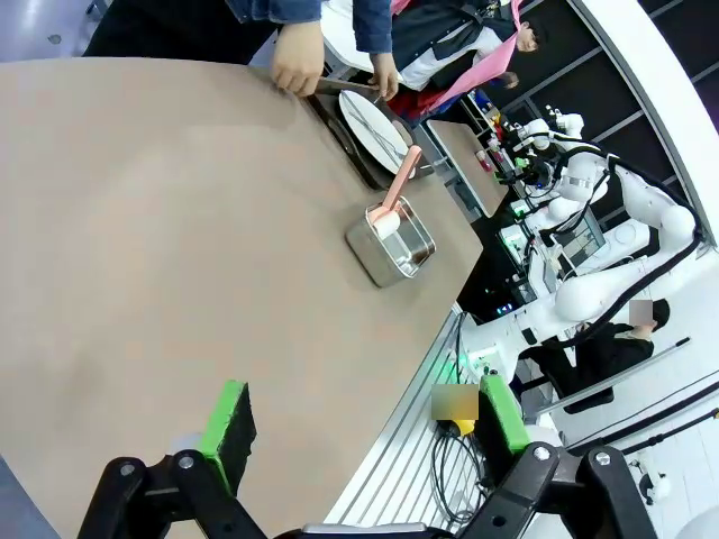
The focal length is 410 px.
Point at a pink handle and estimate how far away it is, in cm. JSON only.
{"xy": [412, 154], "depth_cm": 59.3}
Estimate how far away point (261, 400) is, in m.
0.375
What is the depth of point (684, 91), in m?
3.110
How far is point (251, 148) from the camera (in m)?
0.552
